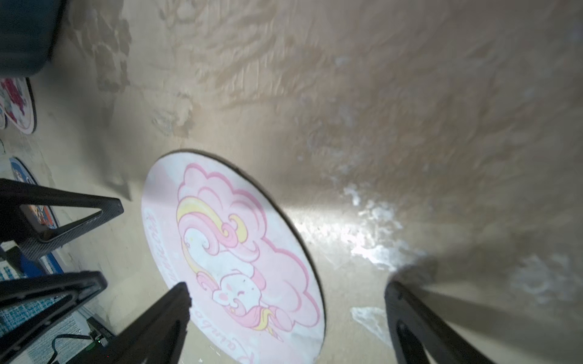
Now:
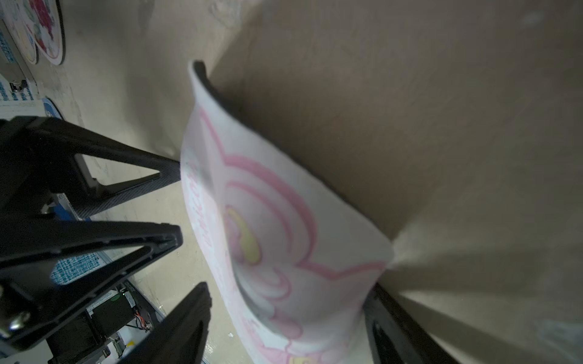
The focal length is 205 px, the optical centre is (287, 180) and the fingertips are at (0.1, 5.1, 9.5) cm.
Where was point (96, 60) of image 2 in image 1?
[68, 136]
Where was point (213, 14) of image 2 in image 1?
[154, 125]
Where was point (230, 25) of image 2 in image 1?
[166, 133]
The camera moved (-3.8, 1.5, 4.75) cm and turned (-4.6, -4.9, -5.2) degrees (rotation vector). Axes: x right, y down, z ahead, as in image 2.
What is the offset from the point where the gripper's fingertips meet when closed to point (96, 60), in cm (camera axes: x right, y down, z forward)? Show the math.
Match in image 1: (68, 136)
Lens distortion: small, but non-square pixels can throw off triangulation
Depth by eye ≈ 16.4 cm
Right of the camera ≈ -15.4 cm
Down from the camera ≈ -9.0 cm
From the fingertips = (right, down, depth) - fingertips = (-15.4, -9.0, 16.4) - (0.1, 5.1, 9.5) = (-15.5, -14.1, 6.9) cm
Between the fingers? no
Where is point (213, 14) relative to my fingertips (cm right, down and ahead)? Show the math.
Match in image 1: (154, 125)
Lens distortion: small
Without the rotation = (154, 125) rotated by (4.6, 4.9, 5.2) degrees = (181, 99)
Shift in y = 99 - 14 = 85 px
Pixels from centre = 99 - 180 = -81 px
Depth = (focal length × move down - pixels from centre × move ahead) / shift = (205 × 1.5 - (-81) × 4.75) / 85 = (307.5 - (-384.75)) / 85 = 692.25 / 85 = 8.1 cm
Right of the camera ≈ -3.0 cm
Down from the camera ≈ -6.2 cm
From the fingertips = (right, down, depth) - fingertips = (-3.0, -6.2, 8.1) - (0.1, 5.1, 9.5) = (-3.1, -11.3, -1.4) cm
Between the fingers? no
